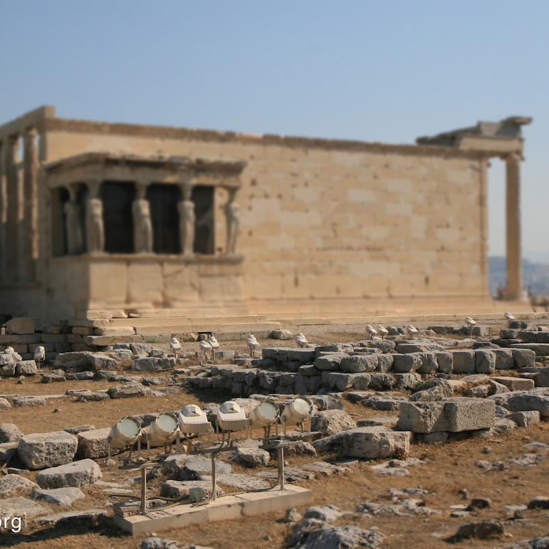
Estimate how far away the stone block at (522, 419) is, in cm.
1046.9
